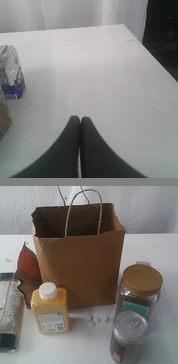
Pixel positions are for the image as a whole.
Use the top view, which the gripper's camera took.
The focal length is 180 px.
Query: What direction, left or right, puts the gripper in line with the small closed carton at column 7, row 72?
a. right b. left
Result: b
Query: How far in front of the end effector tip, along its axis, is the small closed carton at column 7, row 72?
a. 230 mm b. 427 mm
Result: a
